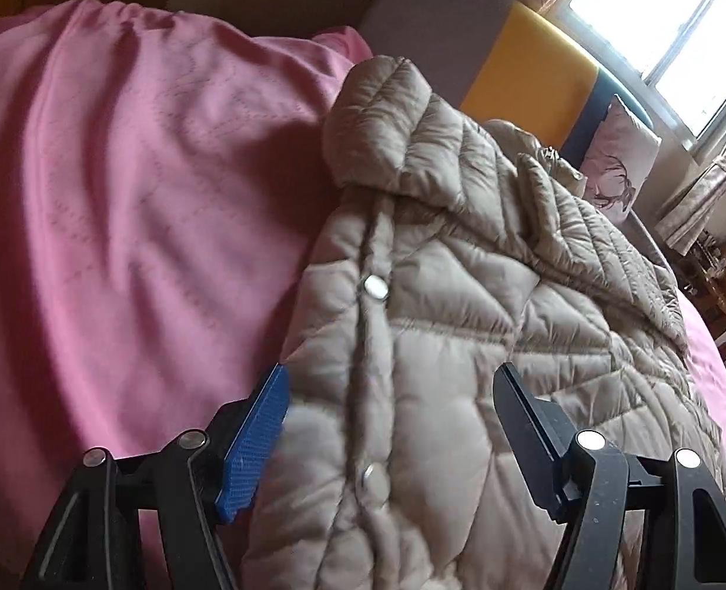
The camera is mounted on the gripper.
Say the depth of the spot at (584, 151). Tell me briefly.
Somewhere near 97.6cm.
At what distance from the camera does the pink bedspread located at (99, 215) appear? Answer in a sentence. If it isn't there, say "null".
That's 17.1cm.
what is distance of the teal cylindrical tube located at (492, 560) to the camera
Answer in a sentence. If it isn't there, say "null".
null
